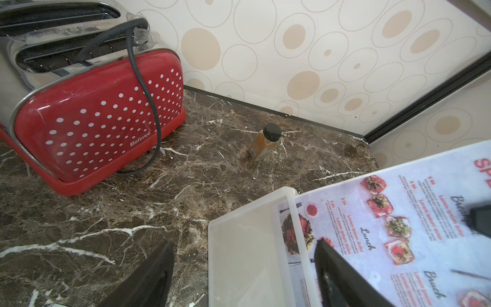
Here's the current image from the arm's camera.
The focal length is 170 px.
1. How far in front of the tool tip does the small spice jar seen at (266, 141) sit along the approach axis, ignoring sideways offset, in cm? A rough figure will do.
31 centimeters
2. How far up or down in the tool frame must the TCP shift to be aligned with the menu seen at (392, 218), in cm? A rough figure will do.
down 2 centimeters
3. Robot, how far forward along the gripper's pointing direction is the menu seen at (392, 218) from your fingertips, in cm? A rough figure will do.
4 centimeters
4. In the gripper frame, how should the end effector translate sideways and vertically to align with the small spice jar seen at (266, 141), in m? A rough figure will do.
right 0.06 meters, then down 0.07 meters
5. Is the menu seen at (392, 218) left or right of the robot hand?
right
